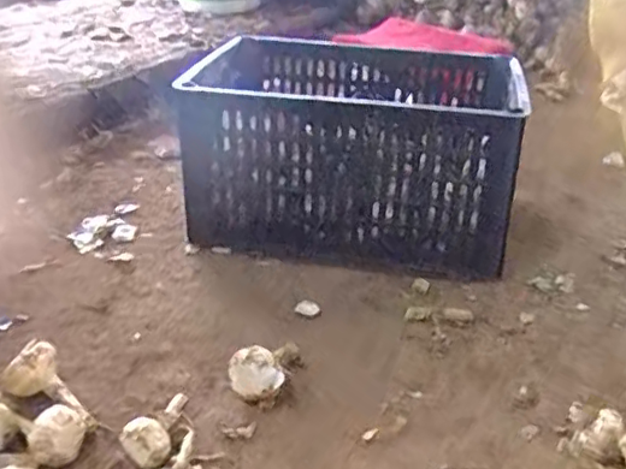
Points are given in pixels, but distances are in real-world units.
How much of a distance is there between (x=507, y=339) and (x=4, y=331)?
1.978 ft

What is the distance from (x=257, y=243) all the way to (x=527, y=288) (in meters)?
0.376

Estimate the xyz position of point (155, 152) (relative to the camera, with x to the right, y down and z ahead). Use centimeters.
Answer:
(-30.6, -16.1, 131.7)

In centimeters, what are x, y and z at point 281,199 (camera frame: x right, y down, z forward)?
(-4.5, -5.0, 94.9)

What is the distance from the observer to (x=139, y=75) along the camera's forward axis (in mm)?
1549

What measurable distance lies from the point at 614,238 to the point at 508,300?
26.7cm

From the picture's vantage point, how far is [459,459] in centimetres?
64.1

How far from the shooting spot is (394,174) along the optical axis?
0.904m

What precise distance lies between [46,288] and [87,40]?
3.274ft

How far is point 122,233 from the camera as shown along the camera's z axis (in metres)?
1.020

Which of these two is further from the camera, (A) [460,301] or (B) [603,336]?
(A) [460,301]

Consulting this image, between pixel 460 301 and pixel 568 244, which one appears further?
pixel 568 244

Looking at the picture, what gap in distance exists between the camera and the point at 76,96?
140.1cm

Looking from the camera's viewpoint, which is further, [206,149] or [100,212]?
[100,212]

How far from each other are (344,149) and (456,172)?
0.498 feet

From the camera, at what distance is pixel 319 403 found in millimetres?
710

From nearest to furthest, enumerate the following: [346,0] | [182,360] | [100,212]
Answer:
[182,360] < [100,212] < [346,0]

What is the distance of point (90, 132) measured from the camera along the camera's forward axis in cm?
138.3

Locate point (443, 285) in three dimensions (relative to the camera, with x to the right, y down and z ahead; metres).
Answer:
(0.179, 0.070, 0.911)

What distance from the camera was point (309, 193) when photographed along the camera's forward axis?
938 millimetres

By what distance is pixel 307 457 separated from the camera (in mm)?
649

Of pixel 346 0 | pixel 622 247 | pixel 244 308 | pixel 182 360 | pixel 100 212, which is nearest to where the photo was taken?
pixel 182 360

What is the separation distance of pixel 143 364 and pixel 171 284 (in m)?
0.168
